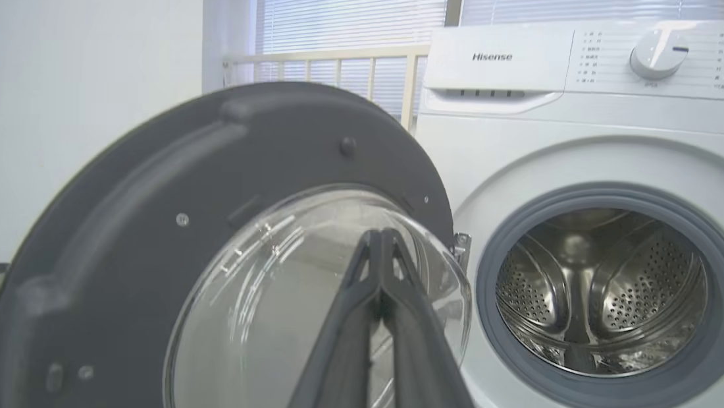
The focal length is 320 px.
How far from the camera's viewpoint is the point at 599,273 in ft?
2.27

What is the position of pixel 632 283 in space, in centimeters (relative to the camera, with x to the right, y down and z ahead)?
(57.7, 17.0, 63.1)

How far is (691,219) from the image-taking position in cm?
37.4

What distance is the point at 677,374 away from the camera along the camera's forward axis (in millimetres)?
410

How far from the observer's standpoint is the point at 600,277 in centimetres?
68.8

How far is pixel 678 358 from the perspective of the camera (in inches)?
16.57

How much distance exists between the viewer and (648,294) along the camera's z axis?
58.2 cm

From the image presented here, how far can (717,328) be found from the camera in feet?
1.27

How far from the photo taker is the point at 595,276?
2.282 ft

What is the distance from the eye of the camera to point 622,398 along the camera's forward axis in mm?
429
